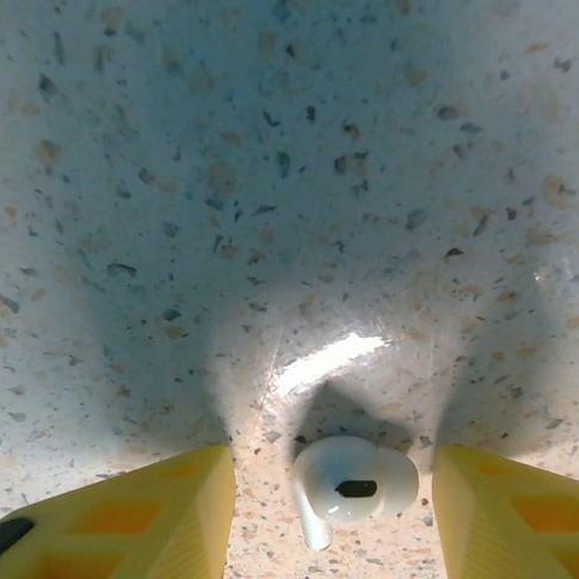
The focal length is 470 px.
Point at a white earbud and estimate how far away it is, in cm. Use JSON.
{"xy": [346, 479], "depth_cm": 7.9}
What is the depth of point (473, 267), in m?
0.072
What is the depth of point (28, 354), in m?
0.084
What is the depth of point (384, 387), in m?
0.085
